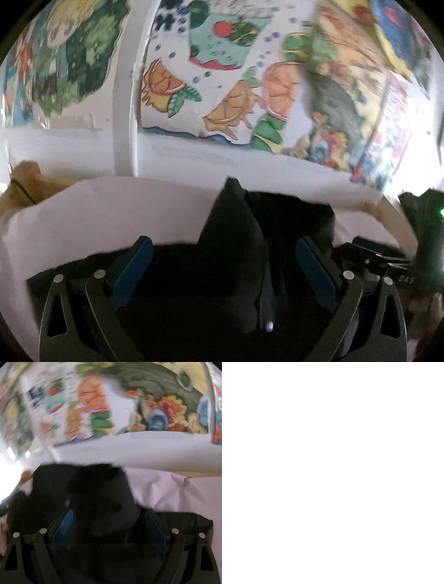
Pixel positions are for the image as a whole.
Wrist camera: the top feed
(1) Which has the lower depth value, the pale lilac sheet at column 111, row 211 or the white wall at column 194, row 164?
Solution: The pale lilac sheet
(2) how far is it the white wall at column 194, row 164 to the spot at pixel column 207, row 163
Solution: 2.3 centimetres
(3) Is the camera closer to the spot at pixel column 327, row 125 than to the spot at pixel column 92, row 214? (yes/no)
Solution: No
(4) What's the distance to the spot at pixel column 207, row 163 from the camera position?
Solution: 30.7 centimetres
(5) For this image, determine the depth of the spot at pixel column 151, row 200.
Solution: 22.5 centimetres
(6) What's the z-distance of the spot at pixel column 261, row 133 from the camera?
Solution: 28.6 centimetres
(7) From where this photo was taken, how far away is the spot at pixel column 270, row 178?
Solution: 34.8 centimetres
(8) Estimate the camera's range to the spot at pixel column 140, row 72.
Solution: 19.2 centimetres
